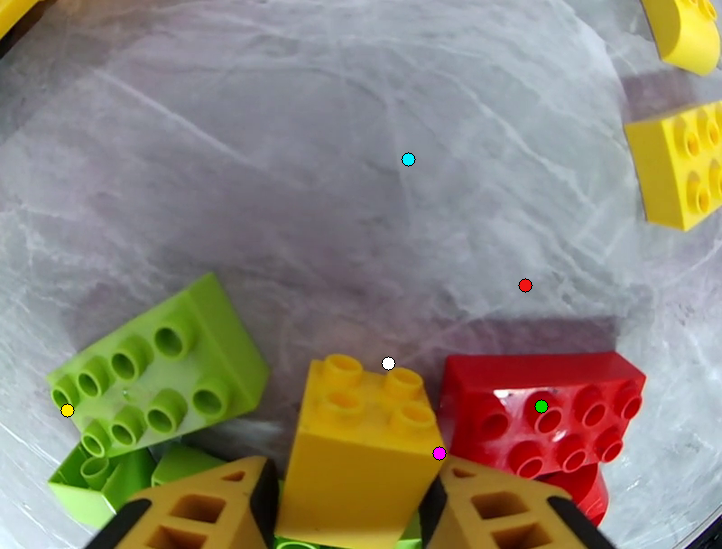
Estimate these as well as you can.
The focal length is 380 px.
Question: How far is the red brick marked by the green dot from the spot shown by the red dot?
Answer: 0.033 m

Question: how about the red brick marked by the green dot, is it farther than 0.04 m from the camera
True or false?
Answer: true

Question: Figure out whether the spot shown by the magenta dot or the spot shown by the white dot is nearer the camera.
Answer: the spot shown by the magenta dot

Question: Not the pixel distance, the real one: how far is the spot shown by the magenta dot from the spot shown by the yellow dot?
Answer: 0.099 m

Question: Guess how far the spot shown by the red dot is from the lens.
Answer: 0.095 m

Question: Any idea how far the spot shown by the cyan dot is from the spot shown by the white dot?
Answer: 0.053 m

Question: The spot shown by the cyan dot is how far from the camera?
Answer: 0.087 m

